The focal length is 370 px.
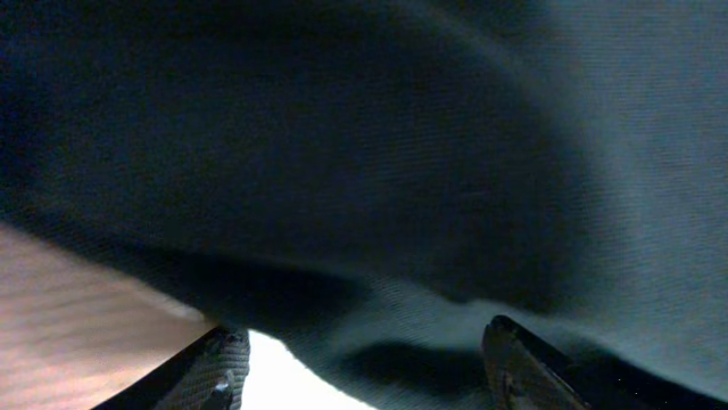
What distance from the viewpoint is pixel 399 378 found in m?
0.11

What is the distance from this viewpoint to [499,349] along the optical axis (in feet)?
0.28

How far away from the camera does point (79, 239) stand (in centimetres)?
8.0

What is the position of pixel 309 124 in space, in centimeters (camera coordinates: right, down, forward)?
(-1.4, -2.0, 9.0)

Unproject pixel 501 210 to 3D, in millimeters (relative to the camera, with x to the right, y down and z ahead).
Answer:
(39, 1, 106)

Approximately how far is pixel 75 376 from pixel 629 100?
0.542ft

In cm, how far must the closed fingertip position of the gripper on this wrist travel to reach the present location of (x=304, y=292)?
1.9

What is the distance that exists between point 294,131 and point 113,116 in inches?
1.50

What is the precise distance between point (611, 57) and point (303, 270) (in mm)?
102

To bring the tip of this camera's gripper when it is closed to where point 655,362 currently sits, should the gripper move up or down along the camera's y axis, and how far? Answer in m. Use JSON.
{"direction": "down", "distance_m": 0.022}

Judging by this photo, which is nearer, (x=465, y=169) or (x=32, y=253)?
(x=32, y=253)

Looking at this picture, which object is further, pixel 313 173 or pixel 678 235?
pixel 678 235

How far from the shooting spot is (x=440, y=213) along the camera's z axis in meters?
0.10

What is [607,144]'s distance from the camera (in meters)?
0.11

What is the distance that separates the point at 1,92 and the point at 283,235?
0.06m

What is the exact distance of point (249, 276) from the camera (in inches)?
3.60

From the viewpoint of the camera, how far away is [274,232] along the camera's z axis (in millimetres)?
91

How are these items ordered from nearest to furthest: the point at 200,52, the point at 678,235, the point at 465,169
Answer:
the point at 200,52 → the point at 465,169 → the point at 678,235

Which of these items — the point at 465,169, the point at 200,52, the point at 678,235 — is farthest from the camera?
the point at 678,235

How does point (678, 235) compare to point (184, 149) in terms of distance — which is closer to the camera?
point (184, 149)

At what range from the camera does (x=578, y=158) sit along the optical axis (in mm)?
107

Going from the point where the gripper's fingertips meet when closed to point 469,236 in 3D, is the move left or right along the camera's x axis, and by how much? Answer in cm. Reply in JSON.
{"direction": "right", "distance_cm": 3.0}

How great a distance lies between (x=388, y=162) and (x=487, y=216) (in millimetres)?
34

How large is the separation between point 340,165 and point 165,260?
0.154ft

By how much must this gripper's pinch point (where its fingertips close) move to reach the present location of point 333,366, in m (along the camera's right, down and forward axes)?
(-0.009, 0.013, 0.012)

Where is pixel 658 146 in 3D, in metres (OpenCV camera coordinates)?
(0.091, -0.018, 0.114)

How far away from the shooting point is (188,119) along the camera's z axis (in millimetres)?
82
